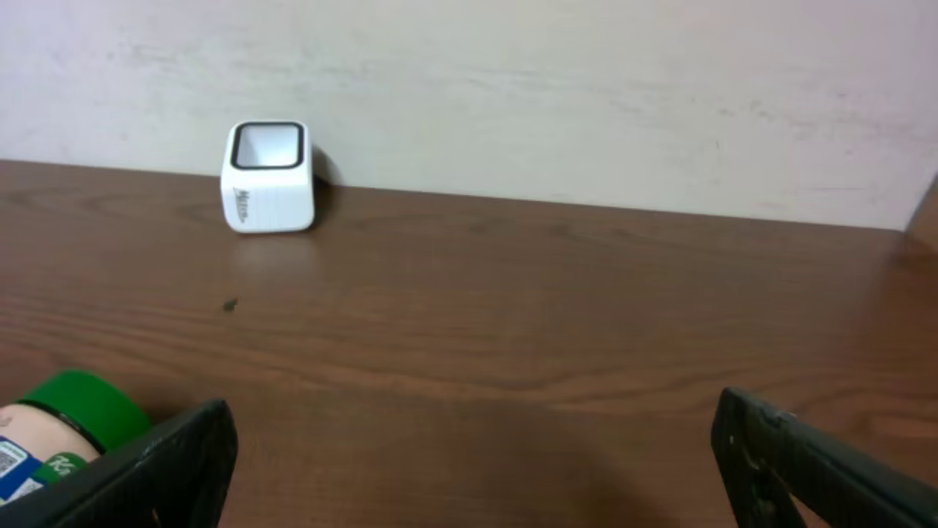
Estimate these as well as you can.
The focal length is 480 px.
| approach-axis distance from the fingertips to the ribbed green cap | 10.3 cm |
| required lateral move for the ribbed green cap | Left |
